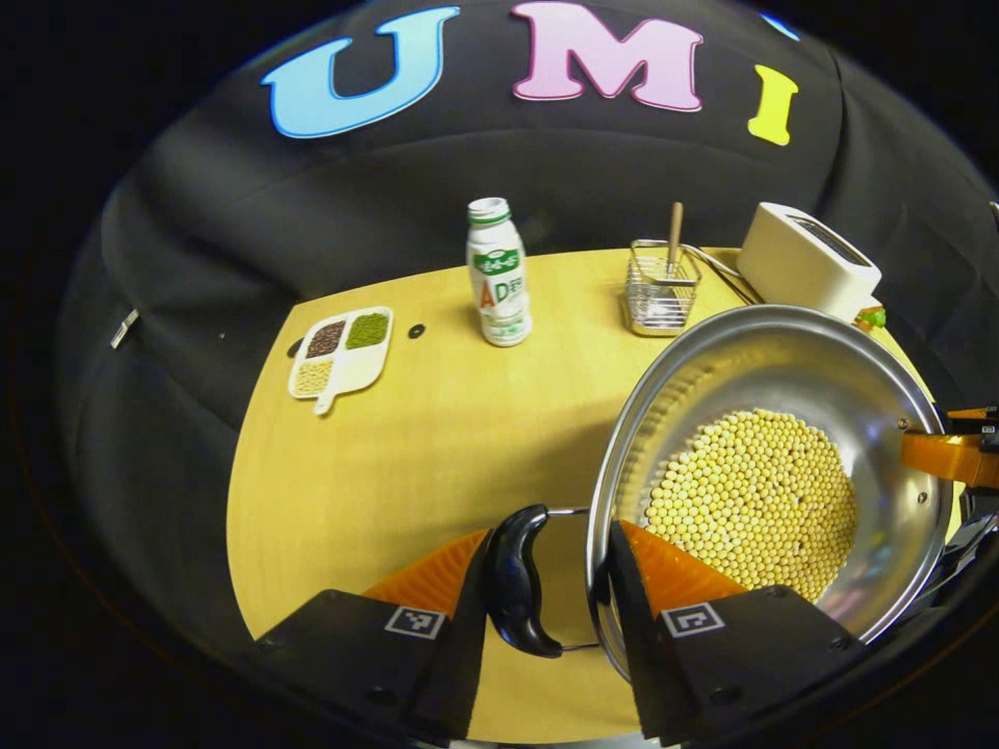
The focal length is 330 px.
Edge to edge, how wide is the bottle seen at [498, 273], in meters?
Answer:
Maybe 0.059 meters.
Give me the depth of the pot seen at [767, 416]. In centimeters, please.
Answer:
Around 20.8 centimeters.
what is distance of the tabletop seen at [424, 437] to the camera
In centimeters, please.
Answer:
The camera is 34.7 centimeters from the tabletop seen at [424, 437].
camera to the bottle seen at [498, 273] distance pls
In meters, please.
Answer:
I'd estimate 0.324 meters.
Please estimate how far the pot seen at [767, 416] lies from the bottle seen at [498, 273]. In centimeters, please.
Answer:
About 28.9 centimeters.
